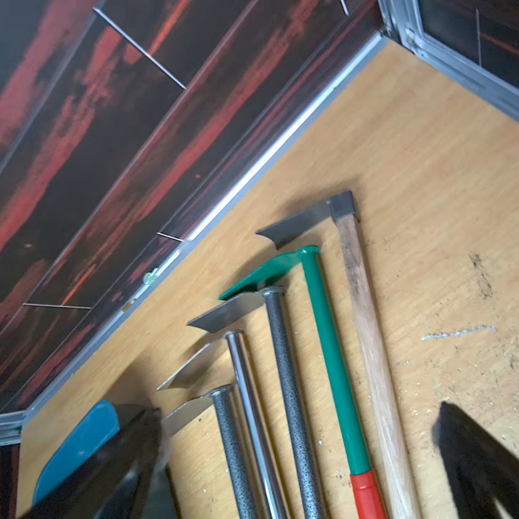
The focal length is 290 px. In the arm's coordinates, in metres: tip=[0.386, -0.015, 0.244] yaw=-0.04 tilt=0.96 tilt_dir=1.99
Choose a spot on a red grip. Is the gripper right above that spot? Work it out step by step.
Red grip: at (365, 485)
Where the gripper would land: (422, 393)
Offset right in the image ≈ -0.057 m
Offset up in the image ≈ -0.074 m
Image right, in the arm's axes = (cos(yaw), sin(yaw)) = (cos(-0.04), sin(-0.04)) = (0.999, -0.040)
Image up, in the arm's axes = (-sin(yaw), cos(yaw)) = (0.040, 0.999)
Move = offset right × image right + offset up × image up = -0.057 × (0.999, -0.040) + (-0.074) × (0.040, 0.999) = (-0.060, -0.072) m
New position = tip + move = (0.386, -0.015) + (-0.060, -0.072) = (0.326, -0.087) m
Distance to move = √((-0.060)² + (-0.072)²) = 0.094 m
Lined up (within 0.02 m)? 0.094 ≥ 0.02, so no
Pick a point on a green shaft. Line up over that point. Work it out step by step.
Green shaft: at (330, 343)
Where the gripper would land: (422, 393)
Offset right in the image ≈ -0.085 m
Offset up in the image ≈ 0.046 m
Image right, in the arm's axes = (cos(yaw), sin(yaw)) = (cos(-0.04), sin(-0.04)) = (0.999, -0.040)
Image up, in the arm's axes = (-sin(yaw), cos(yaw)) = (0.040, 0.999)
Move = offset right × image right + offset up × image up = -0.085 × (0.999, -0.040) + 0.046 × (0.040, 0.999) = (-0.083, 0.049) m
New position = tip + move = (0.386, -0.015) + (-0.083, 0.049) = (0.303, 0.034) m
Distance to move = √((-0.083)² + 0.049²) = 0.096 m
Lined up before moving (within 0.02 m)? 0.096 ≥ 0.02, so no
